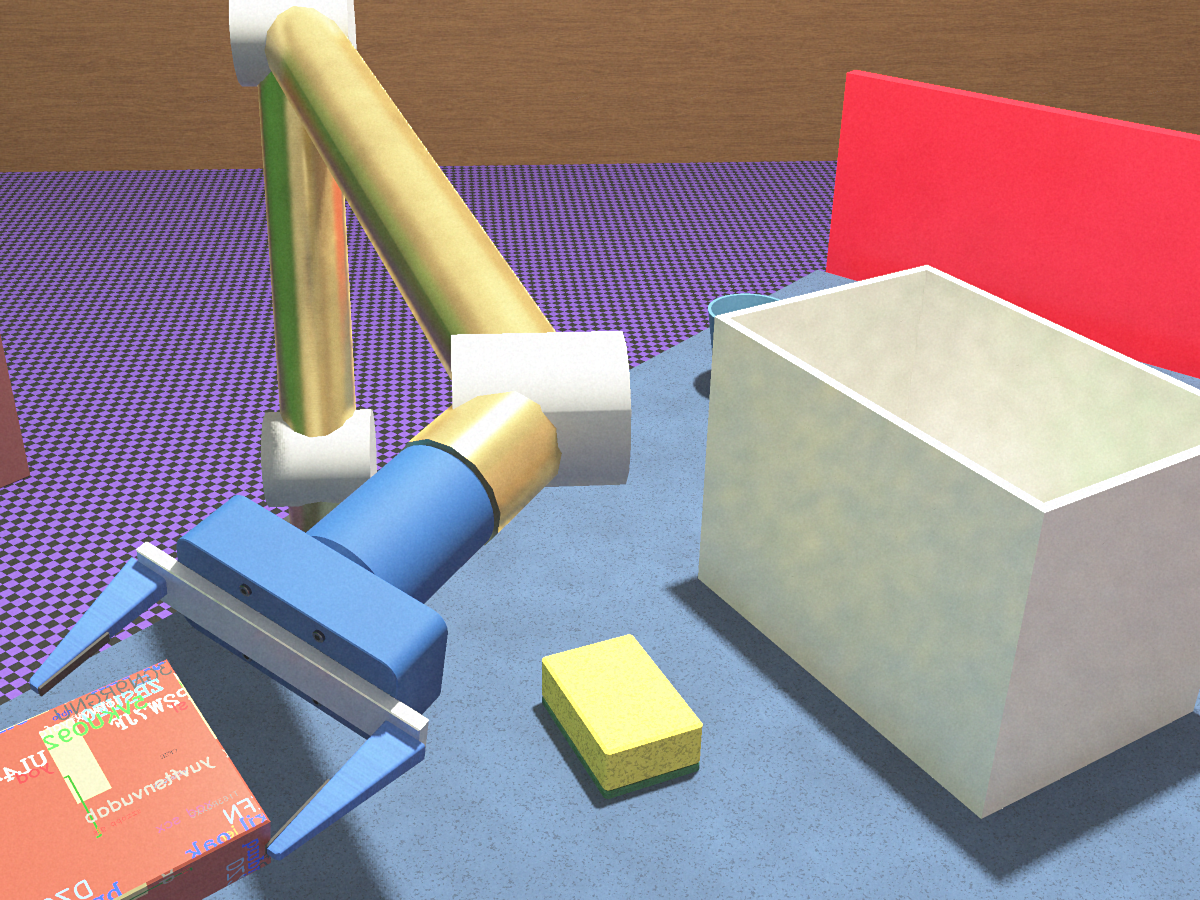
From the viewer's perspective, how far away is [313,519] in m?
1.006

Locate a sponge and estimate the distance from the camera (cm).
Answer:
(620, 715), 85.7 cm

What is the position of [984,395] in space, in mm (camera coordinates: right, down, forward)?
(286, -41, 1018)

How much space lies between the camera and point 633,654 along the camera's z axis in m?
0.911

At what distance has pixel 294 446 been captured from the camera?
976mm

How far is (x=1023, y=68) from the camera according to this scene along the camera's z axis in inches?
165.51

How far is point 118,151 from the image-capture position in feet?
13.243

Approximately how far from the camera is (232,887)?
0.779 metres

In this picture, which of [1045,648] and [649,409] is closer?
[1045,648]

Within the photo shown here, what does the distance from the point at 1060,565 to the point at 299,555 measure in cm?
44.9

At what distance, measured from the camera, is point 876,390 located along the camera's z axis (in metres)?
1.066

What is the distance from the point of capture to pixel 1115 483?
2.492ft

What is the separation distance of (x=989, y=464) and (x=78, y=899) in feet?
2.548

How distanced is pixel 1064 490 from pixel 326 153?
0.558m

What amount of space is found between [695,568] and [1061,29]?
3628 millimetres

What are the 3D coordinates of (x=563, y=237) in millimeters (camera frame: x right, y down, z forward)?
(-97, -565, 3639)

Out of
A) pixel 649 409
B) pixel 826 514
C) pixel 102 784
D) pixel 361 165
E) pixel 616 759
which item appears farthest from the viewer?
pixel 649 409

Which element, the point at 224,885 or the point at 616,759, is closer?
the point at 224,885
